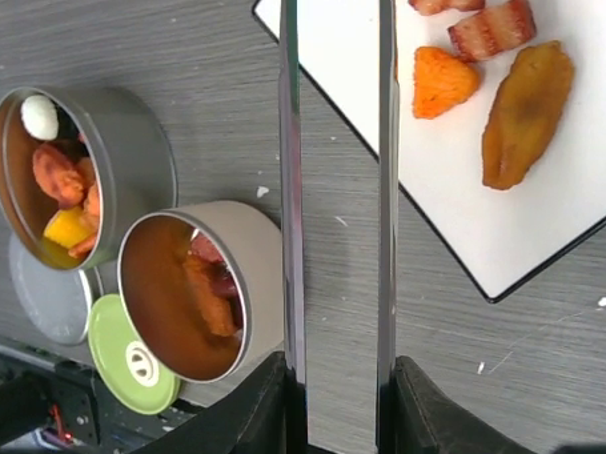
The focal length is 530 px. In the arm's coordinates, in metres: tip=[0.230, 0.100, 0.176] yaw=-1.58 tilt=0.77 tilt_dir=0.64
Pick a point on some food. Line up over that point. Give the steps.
Food: pixel (532, 96)
Where the gripper would land: (484, 266)
Error right in the picture ≈ 0.017 m
Error up in the picture ≈ 0.080 m
Picture right, in the arm's axes = (cos(yaw), sin(yaw)) = (cos(-1.58), sin(-1.58)) = (-0.009, -1.000)
Picture up, in the arm's axes = (-sin(yaw), cos(yaw)) = (1.000, -0.009)
Move = error right × picture right + error up × picture up = 0.017 × (-0.009, -1.000) + 0.080 × (1.000, -0.009) = (0.080, -0.018) m
New position = tip + move = (0.230, 0.100) + (0.080, -0.018) = (0.310, 0.082) m
Distance to move = √(0.080² + (-0.018)²) = 0.082 m
Lined up before the move (within 0.02 m)? 0.082 ≥ 0.02, so no
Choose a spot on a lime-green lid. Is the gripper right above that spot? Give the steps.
Lime-green lid: pixel (140, 382)
Where the gripper would land: (484, 266)
Error right in the picture ≈ -0.310 m
Error up in the picture ≈ -0.149 m
Picture right, in the arm's axes = (cos(yaw), sin(yaw)) = (cos(-1.58), sin(-1.58)) = (-0.009, -1.000)
Picture up, in the arm's axes = (-sin(yaw), cos(yaw)) = (1.000, -0.009)
Move = error right × picture right + error up × picture up = -0.310 × (-0.009, -1.000) + (-0.149) × (1.000, -0.009) = (-0.146, 0.311) m
New position = tip + move = (0.230, 0.100) + (-0.146, 0.311) = (0.084, 0.411) m
Distance to move = √((-0.146)² + 0.311²) = 0.344 m
Lined up (within 0.02 m)? 0.344 ≥ 0.02, so no
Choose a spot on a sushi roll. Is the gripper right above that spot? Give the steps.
Sushi roll: pixel (45, 120)
Where the gripper would land: (484, 266)
Error right in the picture ≈ -0.321 m
Error up in the picture ≈ 0.077 m
Picture right, in the arm's axes = (cos(yaw), sin(yaw)) = (cos(-1.58), sin(-1.58)) = (-0.009, -1.000)
Picture up, in the arm's axes = (-sin(yaw), cos(yaw)) = (1.000, -0.009)
Move = error right × picture right + error up × picture up = -0.321 × (-0.009, -1.000) + 0.077 × (1.000, -0.009) = (0.080, 0.320) m
New position = tip + move = (0.230, 0.100) + (0.080, 0.320) = (0.310, 0.420) m
Distance to move = √(0.080² + 0.320²) = 0.330 m
Lined up (within 0.02 m)? 0.330 ≥ 0.02, so no
